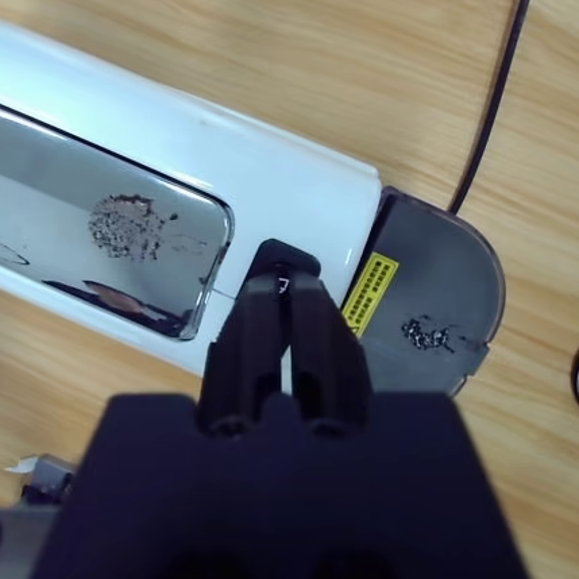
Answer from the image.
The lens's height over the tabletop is 34.1 centimetres.
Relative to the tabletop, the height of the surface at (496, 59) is 0.0 centimetres.
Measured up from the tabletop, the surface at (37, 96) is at 21.2 centimetres.
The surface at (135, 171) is 21.7 centimetres above the tabletop.
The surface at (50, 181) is 22.0 centimetres above the tabletop.
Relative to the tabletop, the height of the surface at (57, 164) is 21.9 centimetres.
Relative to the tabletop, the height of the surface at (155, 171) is 21.6 centimetres.
